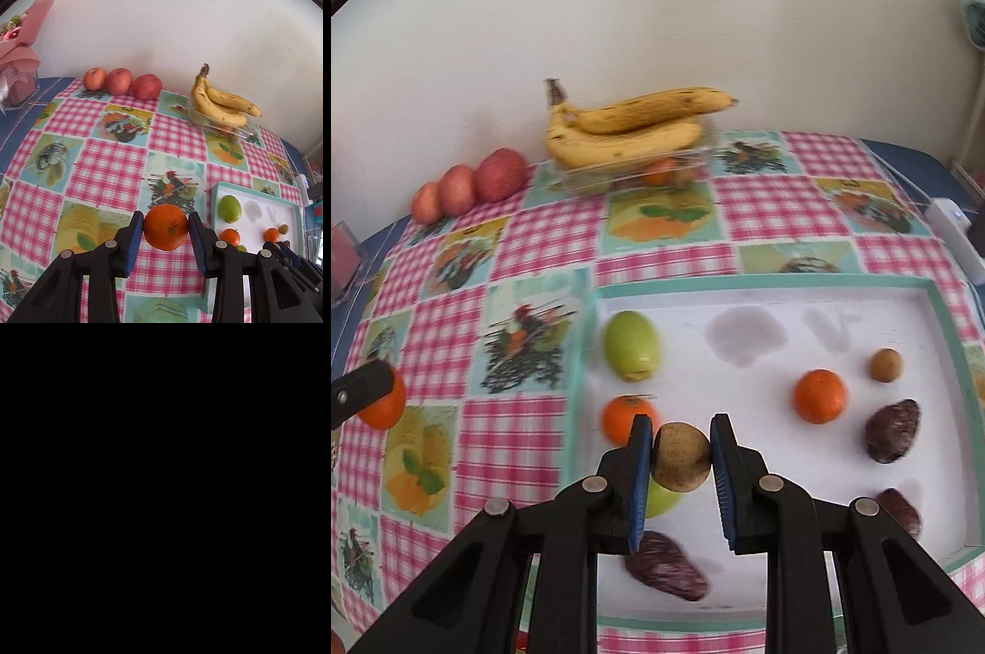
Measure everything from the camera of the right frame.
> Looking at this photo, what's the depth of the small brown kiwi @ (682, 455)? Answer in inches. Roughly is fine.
4 inches
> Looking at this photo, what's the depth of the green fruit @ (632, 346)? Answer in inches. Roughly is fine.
8 inches
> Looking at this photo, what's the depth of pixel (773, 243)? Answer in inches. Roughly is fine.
10 inches
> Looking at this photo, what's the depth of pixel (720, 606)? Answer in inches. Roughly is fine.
5 inches
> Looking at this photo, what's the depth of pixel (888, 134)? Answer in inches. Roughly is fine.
14 inches
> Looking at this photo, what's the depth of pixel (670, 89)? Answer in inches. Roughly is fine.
14 inches
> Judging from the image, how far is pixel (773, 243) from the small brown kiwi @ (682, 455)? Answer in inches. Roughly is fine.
9 inches
